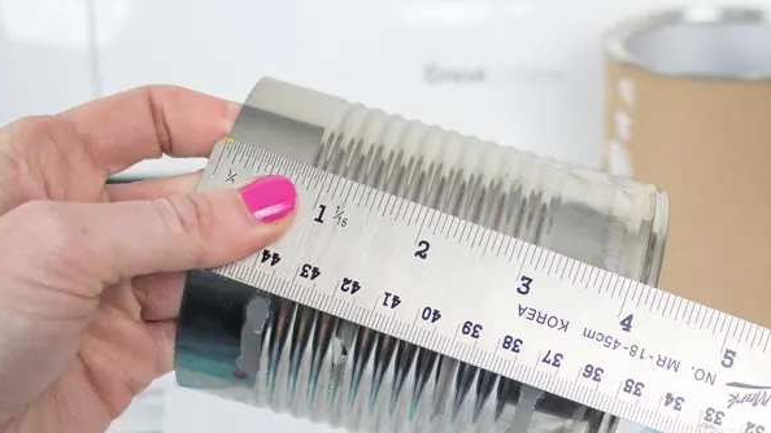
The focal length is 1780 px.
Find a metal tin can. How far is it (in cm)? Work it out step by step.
Pixel: (395, 367)
Opposite edges: (184, 293), (656, 281)
Size in the image = sqrt((656 - 184)**2 + (293 - 281)**2) = 472 px
Physical size ~ 11.1 cm
Distance = focal length * physical size / size in the image = 1780 * 11.1 / 472 = 41.9 cm
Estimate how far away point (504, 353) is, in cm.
40.8
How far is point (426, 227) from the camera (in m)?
0.410
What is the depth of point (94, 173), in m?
0.479
